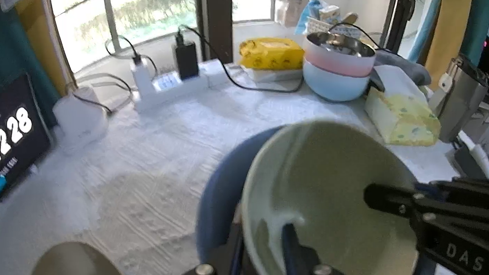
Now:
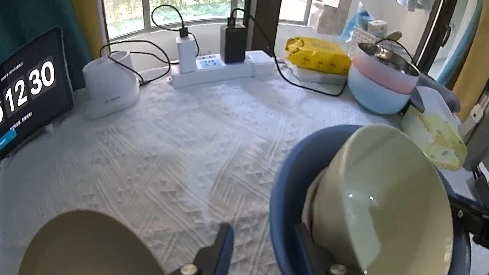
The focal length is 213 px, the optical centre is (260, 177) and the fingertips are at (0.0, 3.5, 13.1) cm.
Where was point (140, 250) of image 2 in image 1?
[114, 273]
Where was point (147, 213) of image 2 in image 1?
[120, 234]
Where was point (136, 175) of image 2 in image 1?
[109, 202]
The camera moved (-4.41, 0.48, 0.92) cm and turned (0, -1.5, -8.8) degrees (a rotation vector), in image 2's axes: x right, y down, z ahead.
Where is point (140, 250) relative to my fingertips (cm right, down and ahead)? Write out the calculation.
In image 1: (114, 273)
Lens distortion: too large to triangulate
Estimated depth ≈ 11.9 cm
Right of the camera ≈ -8.0 cm
Down from the camera ≈ 4.8 cm
Offset = (right, down, depth) − fingertips = (-8.0, 4.8, 11.9) − (0.0, 3.5, 13.1) = (-8.0, 1.3, -1.2) cm
Is that point where the fingertips would close? no
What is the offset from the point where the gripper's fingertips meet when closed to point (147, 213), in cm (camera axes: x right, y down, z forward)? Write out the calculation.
In image 1: (120, 234)
Lens distortion: too large to triangulate
Estimated depth ≈ 18.1 cm
Right of the camera ≈ -10.9 cm
Down from the camera ≈ 3.4 cm
Offset = (right, down, depth) − fingertips = (-10.9, 3.4, 18.1) − (0.0, 3.5, 13.1) = (-10.9, -0.1, 5.0) cm
Is that point where the fingertips would close? no
